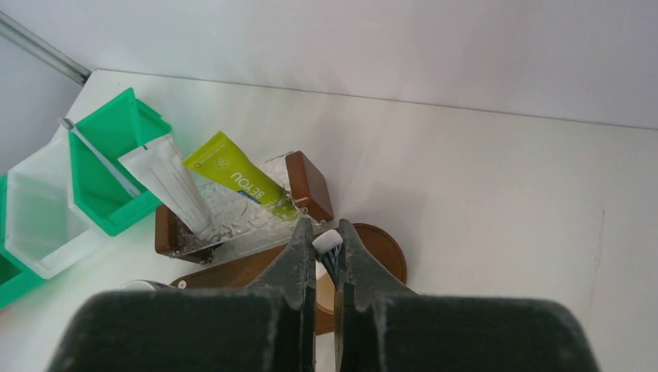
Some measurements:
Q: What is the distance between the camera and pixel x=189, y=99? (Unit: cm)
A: 55.6
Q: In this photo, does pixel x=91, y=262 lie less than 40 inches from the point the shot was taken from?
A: yes
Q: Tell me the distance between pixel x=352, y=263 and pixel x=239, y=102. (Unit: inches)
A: 18.6
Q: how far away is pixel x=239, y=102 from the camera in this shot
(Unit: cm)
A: 51.6
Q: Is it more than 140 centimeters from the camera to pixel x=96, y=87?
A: no
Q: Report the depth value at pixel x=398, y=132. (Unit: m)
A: 0.408
